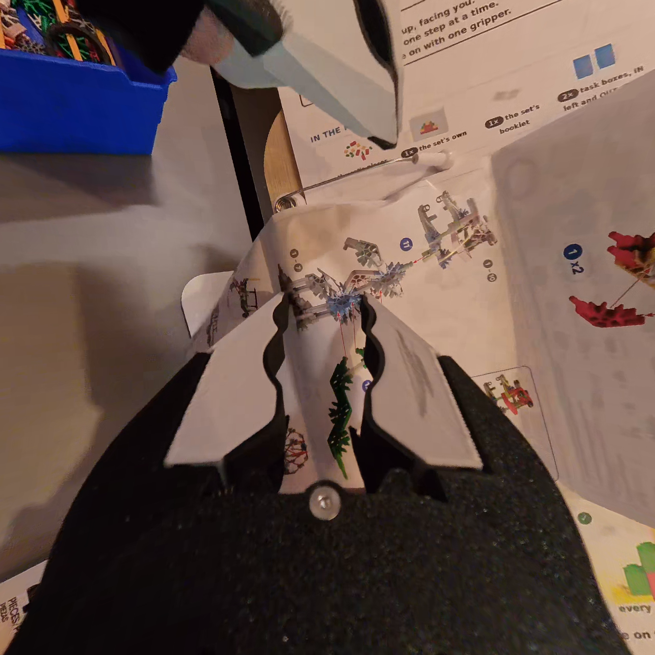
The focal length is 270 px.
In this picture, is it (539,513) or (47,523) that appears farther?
(47,523)

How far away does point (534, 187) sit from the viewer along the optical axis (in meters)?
0.14

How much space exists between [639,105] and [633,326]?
0.09m

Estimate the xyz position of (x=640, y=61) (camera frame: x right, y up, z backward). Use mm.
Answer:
(152, 129, -133)

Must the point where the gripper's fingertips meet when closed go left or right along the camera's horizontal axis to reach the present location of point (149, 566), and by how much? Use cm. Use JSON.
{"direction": "left", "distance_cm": 2.8}

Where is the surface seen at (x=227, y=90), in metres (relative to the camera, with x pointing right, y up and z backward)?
(-0.125, 0.296, -0.344)

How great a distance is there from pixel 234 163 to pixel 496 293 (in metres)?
0.33

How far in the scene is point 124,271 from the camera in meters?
0.26

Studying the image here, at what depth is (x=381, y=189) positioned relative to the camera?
0.16 meters

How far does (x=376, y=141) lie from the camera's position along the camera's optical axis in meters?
0.11

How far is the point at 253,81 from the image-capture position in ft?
0.33

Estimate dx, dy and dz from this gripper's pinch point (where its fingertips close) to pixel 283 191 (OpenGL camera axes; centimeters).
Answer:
(-2.8, 6.9, -1.7)

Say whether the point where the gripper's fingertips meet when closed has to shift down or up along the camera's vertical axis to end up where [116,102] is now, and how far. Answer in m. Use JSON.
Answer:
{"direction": "up", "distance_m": 0.153}

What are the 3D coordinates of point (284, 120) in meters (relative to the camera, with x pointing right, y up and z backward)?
(-0.027, 0.126, -0.168)

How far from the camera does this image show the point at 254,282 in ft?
0.50

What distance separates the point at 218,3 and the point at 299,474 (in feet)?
0.57

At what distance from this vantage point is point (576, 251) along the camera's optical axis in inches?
5.13

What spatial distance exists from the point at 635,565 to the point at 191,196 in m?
0.43

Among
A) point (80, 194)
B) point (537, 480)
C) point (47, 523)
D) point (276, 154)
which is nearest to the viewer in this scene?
point (537, 480)

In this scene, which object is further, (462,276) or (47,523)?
(47,523)

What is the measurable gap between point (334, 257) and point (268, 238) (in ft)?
0.12

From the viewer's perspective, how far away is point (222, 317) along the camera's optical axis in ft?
0.55

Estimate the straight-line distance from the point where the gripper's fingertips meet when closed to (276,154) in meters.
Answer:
0.10

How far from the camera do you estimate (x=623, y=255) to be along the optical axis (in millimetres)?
118

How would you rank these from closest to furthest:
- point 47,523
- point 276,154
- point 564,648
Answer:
point 564,648 < point 276,154 < point 47,523

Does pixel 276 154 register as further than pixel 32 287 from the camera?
No
